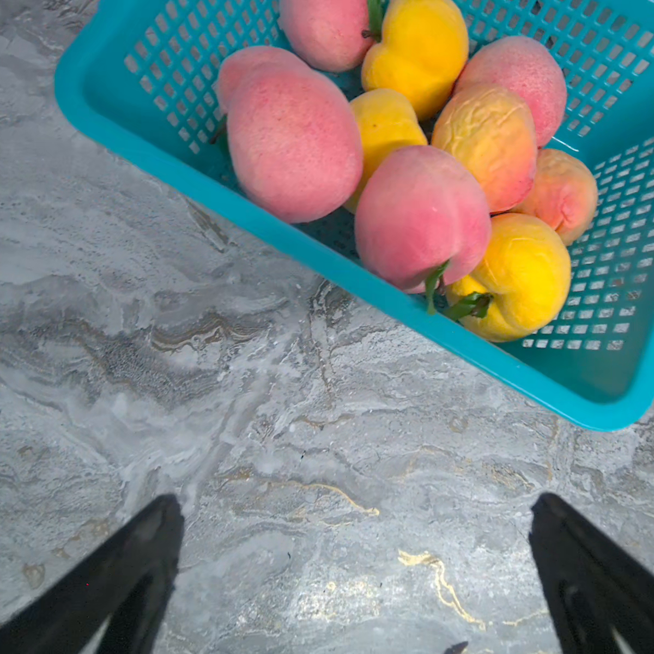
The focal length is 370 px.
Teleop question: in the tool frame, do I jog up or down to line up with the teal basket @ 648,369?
Down
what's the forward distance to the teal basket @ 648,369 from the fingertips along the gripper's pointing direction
Around 9.1 cm
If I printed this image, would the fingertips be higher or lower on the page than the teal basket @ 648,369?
Lower
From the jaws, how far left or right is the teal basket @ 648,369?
14.8 cm right
